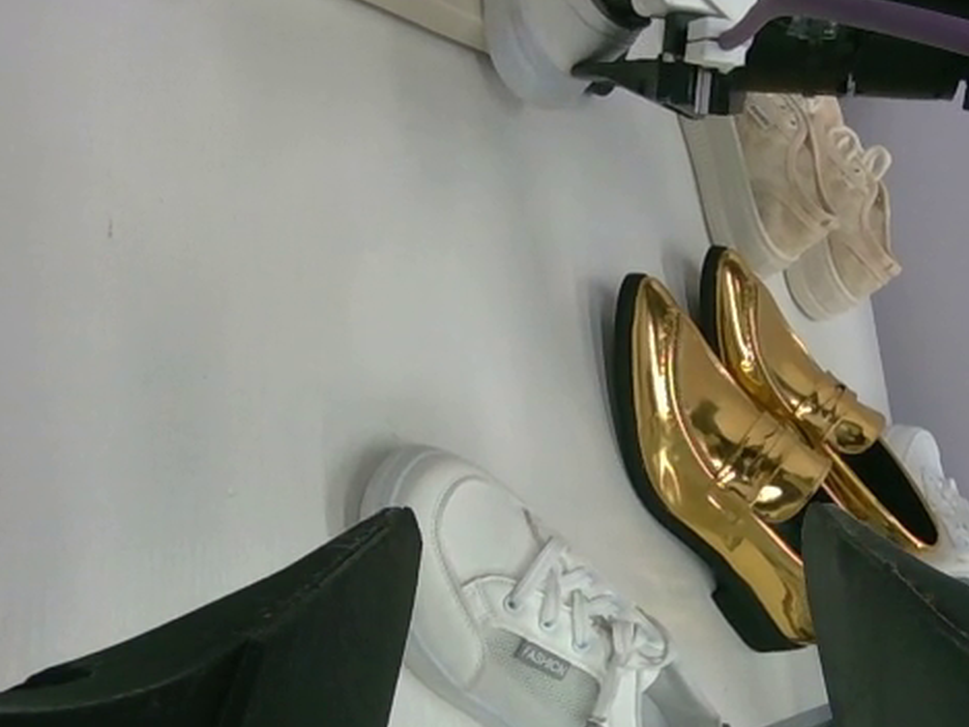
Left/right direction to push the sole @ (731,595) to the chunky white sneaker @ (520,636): left.
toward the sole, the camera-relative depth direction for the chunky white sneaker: farther
